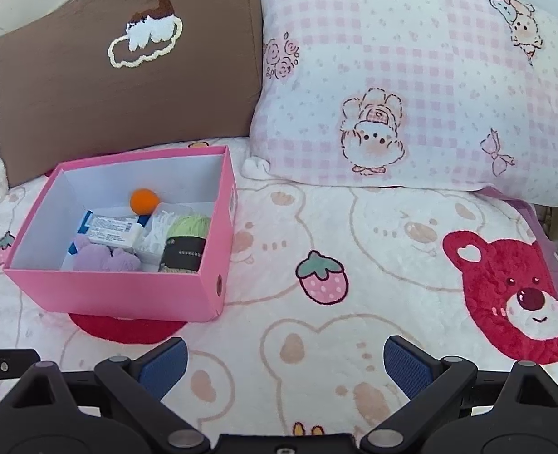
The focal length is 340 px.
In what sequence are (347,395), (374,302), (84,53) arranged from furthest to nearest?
(84,53) > (374,302) > (347,395)

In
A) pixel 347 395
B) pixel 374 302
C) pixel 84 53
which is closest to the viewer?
pixel 347 395

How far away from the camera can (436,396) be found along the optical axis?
63 millimetres

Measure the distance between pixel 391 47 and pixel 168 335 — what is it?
471 millimetres

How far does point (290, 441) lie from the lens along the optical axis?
0.171 ft

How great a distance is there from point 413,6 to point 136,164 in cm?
44.3

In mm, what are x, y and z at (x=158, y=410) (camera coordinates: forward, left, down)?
(59, 25, 37)

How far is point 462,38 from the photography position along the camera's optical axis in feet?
1.234

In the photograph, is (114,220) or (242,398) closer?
(242,398)

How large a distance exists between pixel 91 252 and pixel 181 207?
0.445ft

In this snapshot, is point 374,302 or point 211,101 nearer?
point 374,302

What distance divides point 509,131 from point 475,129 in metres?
0.059

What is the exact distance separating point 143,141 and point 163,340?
0.340m

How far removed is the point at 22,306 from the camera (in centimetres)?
37.8

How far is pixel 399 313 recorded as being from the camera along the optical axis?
0.353 meters

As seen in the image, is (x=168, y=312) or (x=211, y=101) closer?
(x=168, y=312)

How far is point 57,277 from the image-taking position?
299 millimetres

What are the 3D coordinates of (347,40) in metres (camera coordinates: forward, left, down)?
(0.422, -0.094, -0.267)

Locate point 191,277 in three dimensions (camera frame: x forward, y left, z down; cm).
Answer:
(28.9, 7.7, 4.3)

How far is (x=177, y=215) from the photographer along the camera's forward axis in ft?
1.395

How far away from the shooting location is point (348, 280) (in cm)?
38.7

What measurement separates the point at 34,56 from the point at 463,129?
751 mm

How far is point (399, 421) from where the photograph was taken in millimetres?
56
